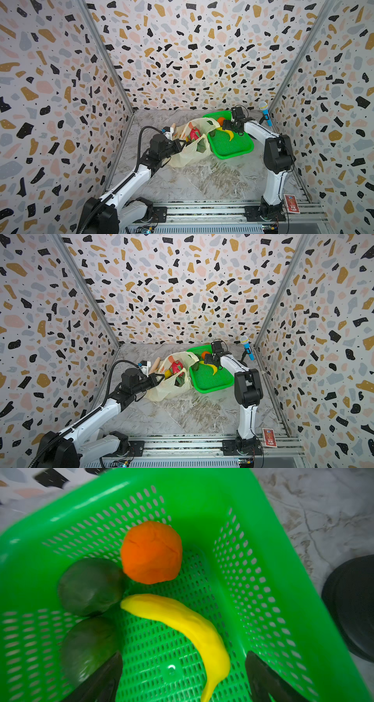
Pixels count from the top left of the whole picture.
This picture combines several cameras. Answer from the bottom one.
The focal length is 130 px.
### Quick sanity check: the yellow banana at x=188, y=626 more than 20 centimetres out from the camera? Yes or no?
no

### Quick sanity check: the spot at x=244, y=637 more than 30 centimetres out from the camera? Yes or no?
no

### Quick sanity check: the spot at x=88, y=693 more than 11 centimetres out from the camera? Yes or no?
no

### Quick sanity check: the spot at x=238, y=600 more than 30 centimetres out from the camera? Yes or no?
no

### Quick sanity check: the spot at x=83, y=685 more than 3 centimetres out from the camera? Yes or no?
yes

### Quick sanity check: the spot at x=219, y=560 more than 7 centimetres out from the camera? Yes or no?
yes

